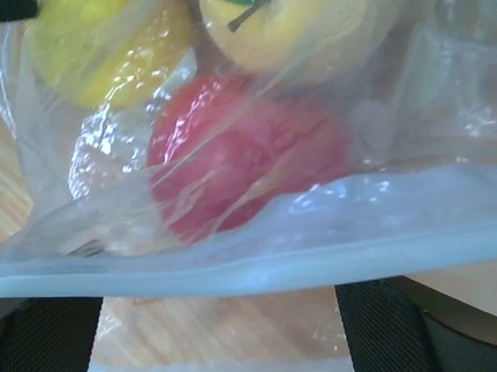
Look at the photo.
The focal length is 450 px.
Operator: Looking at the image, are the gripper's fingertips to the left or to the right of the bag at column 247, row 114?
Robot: Left.
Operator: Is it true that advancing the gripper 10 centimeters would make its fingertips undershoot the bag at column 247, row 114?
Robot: Nope.
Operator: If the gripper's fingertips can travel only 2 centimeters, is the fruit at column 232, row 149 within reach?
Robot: Nope.
